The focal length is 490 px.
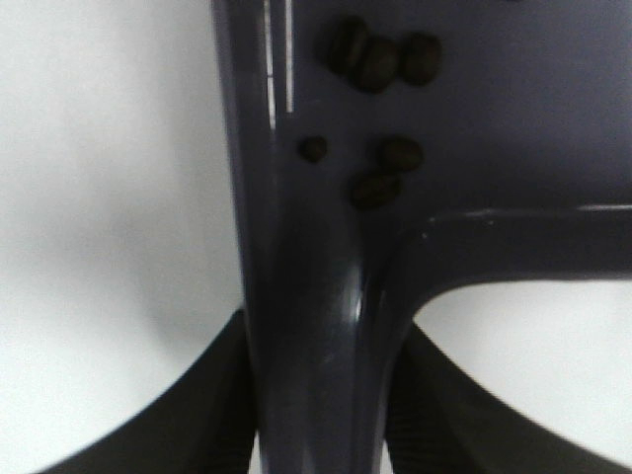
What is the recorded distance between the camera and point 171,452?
64 mm

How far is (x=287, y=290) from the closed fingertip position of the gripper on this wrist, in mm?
18

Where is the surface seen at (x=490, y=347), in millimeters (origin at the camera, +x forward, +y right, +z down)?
(151, 54, 41)

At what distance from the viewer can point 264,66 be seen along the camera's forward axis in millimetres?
105

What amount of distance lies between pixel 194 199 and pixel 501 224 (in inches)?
3.08

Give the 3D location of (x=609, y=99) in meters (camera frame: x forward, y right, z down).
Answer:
(0.114, 0.068, -0.027)

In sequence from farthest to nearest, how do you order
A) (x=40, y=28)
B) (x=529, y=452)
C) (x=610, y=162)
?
(x=610, y=162), (x=40, y=28), (x=529, y=452)

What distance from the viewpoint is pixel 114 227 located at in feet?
0.382

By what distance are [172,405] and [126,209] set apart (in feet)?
0.174

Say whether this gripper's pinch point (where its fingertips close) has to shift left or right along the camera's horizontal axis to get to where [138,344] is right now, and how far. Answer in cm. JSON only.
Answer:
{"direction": "left", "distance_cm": 4.9}

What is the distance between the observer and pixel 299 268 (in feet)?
0.426

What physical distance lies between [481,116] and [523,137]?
13mm

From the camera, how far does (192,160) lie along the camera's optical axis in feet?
0.357

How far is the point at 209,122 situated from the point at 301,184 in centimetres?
2.7

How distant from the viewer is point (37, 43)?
0.306ft

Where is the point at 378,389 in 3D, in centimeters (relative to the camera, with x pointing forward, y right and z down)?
(11.4, 1.5, 4.1)

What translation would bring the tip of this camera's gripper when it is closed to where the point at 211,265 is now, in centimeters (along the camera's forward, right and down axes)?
(0.5, -2.6, -1.9)

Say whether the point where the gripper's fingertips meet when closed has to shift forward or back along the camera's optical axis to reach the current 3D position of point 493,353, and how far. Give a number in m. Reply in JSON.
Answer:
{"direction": "forward", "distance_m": 0.032}

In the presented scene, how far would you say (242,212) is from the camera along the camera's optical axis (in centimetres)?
12.2

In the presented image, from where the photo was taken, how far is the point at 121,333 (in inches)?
5.33

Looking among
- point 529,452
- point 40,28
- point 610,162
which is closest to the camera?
point 529,452

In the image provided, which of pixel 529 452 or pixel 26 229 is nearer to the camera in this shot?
pixel 529 452

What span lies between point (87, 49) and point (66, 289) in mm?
63

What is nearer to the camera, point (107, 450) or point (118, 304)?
point (107, 450)

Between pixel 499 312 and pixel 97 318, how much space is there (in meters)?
0.112

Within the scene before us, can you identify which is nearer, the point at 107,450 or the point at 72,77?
the point at 107,450

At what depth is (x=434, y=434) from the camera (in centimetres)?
7.4
